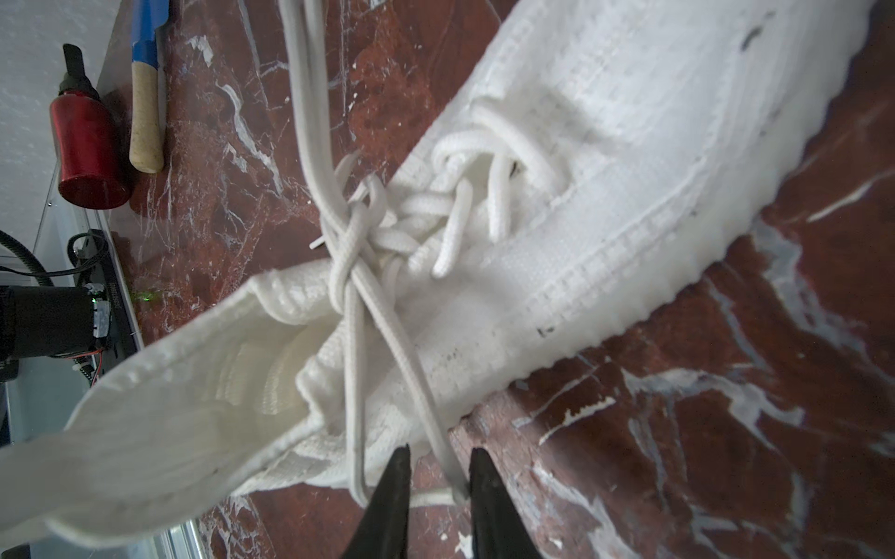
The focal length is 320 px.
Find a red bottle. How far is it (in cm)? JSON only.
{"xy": [91, 185], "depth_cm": 30.4}
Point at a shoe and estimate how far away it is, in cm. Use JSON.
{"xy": [623, 131], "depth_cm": 8.2}
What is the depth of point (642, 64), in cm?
8.2
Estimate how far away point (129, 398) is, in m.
0.09
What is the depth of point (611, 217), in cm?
8.2
